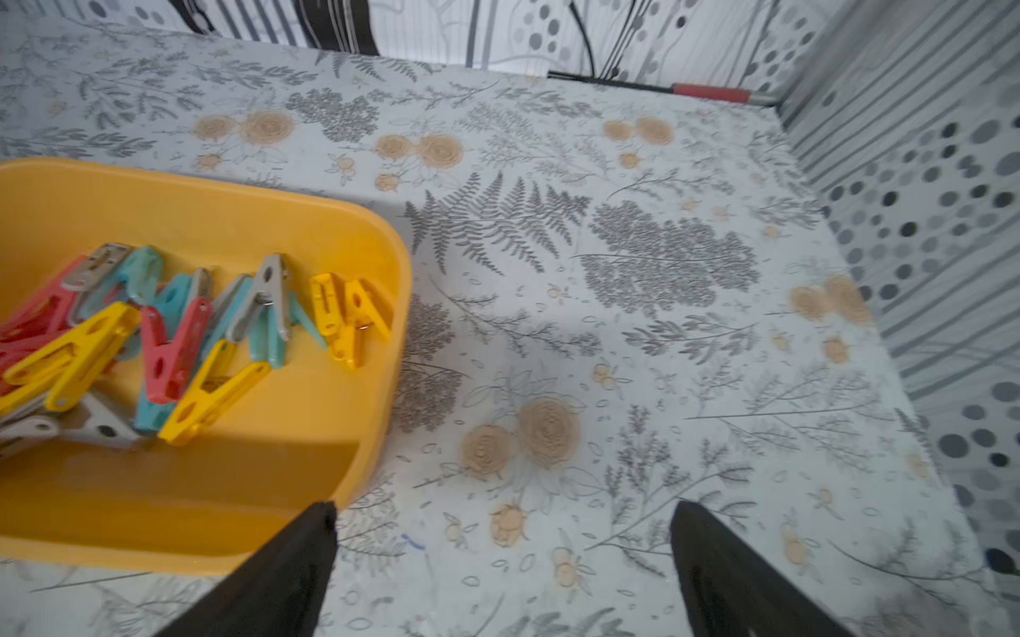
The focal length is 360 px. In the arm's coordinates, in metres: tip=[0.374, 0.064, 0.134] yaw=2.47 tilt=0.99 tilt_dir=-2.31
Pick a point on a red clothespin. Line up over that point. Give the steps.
Red clothespin: at (171, 356)
Spot straight below the gripper: (483, 531)
Gap right in the image ≈ -0.179 m
Gap up in the image ≈ 0.076 m
Image right, in the arm's axes = (cos(yaw), sin(yaw)) = (cos(2.47), sin(2.47)) = (-0.783, 0.622)
Image up, in the arm's axes = (-sin(yaw), cos(yaw)) = (-0.622, -0.783)
Move = gap right × image right + gap up × image up = -0.179 × (-0.783, 0.622) + 0.076 × (-0.622, -0.783) = (0.093, -0.171) m
Goal = tip + move = (0.374, 0.064) + (0.093, -0.171) = (0.467, -0.107) m
Length of the move = √(0.093² + (-0.171)²) = 0.195 m
Lined up before moving (within 0.02 m)? 0.195 ≥ 0.02, so no
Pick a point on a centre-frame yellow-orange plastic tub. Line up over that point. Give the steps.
Centre-frame yellow-orange plastic tub: at (171, 509)
Spot straight below the gripper: (483, 531)
Gap right in the image ≈ -0.161 m
Gap up in the image ≈ 0.006 m
Image right, in the arm's axes = (cos(yaw), sin(yaw)) = (cos(2.47), sin(2.47)) = (-0.783, 0.622)
Image up, in the arm's axes = (-sin(yaw), cos(yaw)) = (-0.622, -0.783)
Move = gap right × image right + gap up × image up = -0.161 × (-0.783, 0.622) + 0.006 × (-0.622, -0.783) = (0.122, -0.105) m
Goal = tip + move = (0.374, 0.064) + (0.122, -0.105) = (0.496, -0.041) m
Length of the move = √(0.122² + (-0.105)²) = 0.161 m
Lined up before moving (within 0.02 m)? 0.161 ≥ 0.02, so no
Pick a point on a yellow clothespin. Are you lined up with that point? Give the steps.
Yellow clothespin: at (203, 403)
Spot straight below the gripper: (483, 531)
Gap right in the image ≈ -0.158 m
Gap up in the image ≈ 0.054 m
Image right, in the arm's axes = (cos(yaw), sin(yaw)) = (cos(2.47), sin(2.47)) = (-0.783, 0.622)
Image up, in the arm's axes = (-sin(yaw), cos(yaw)) = (-0.622, -0.783)
Move = gap right × image right + gap up × image up = -0.158 × (-0.783, 0.622) + 0.054 × (-0.622, -0.783) = (0.090, -0.141) m
Goal = tip + move = (0.374, 0.064) + (0.090, -0.141) = (0.464, -0.077) m
Length of the move = √(0.090² + (-0.141)²) = 0.167 m
Lined up (within 0.02 m)? 0.167 ≥ 0.02, so no
